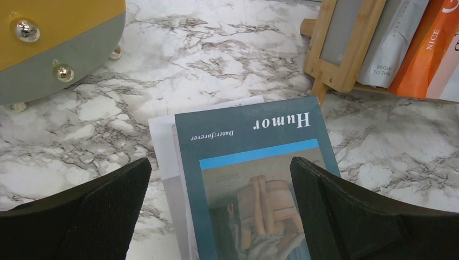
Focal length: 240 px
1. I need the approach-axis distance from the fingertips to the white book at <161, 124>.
About 13.5 centimeters along the axis.
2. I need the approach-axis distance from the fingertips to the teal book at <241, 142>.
About 7.5 centimeters along the axis.
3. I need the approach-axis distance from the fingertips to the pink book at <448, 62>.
About 15.8 centimeters along the axis.
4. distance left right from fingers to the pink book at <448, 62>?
26.7 centimeters to the right.
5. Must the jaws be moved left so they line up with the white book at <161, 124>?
yes
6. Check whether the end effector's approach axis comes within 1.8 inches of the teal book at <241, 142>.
no
